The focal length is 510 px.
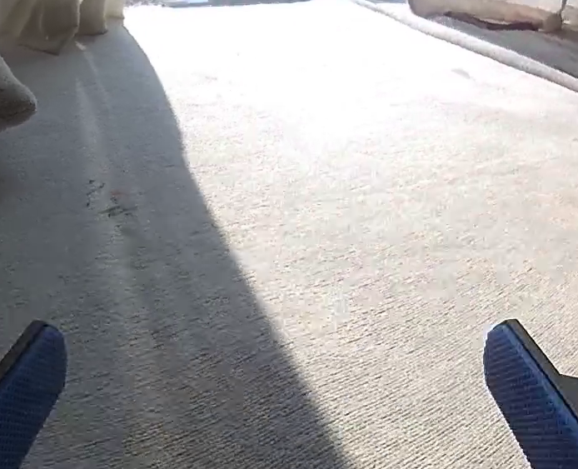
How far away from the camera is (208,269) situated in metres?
0.264

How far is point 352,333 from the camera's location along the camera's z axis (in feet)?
0.765

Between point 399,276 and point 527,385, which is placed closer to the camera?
point 527,385

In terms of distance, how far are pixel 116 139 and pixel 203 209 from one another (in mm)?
124

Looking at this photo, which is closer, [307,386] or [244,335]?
[307,386]

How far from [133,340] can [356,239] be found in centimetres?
14.0

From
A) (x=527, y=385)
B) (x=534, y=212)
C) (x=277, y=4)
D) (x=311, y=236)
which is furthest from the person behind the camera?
(x=277, y=4)

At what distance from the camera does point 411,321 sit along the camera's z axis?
24.1 centimetres

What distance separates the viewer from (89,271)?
0.251m

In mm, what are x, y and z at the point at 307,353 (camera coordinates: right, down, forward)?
(8, 52, 221)

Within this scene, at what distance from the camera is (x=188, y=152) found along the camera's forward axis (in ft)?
1.223

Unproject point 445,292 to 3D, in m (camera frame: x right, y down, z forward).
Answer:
(0.082, 0.031, 0.260)

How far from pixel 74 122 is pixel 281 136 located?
0.178 m

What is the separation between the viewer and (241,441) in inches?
7.13

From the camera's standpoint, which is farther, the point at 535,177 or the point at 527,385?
the point at 535,177

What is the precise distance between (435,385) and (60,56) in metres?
0.572

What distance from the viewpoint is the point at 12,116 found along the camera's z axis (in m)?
0.310

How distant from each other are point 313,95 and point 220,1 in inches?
20.56

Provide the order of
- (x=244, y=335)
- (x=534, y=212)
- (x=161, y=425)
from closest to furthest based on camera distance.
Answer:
(x=161, y=425) < (x=244, y=335) < (x=534, y=212)

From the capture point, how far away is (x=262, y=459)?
0.575 ft

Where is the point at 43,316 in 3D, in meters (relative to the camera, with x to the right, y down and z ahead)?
(-0.115, 0.041, 0.221)

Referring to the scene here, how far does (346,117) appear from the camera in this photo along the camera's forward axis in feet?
1.477

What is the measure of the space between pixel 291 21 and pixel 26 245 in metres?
0.622
